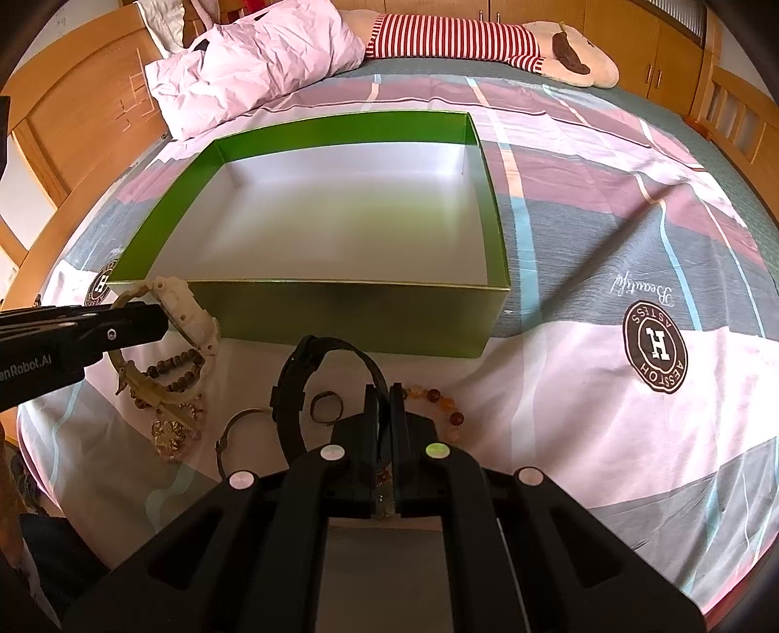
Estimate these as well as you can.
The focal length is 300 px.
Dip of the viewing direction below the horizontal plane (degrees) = 59 deg
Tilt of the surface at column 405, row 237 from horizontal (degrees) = 1 deg
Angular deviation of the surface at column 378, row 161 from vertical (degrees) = 3 deg
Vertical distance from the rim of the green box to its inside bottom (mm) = 70 mm
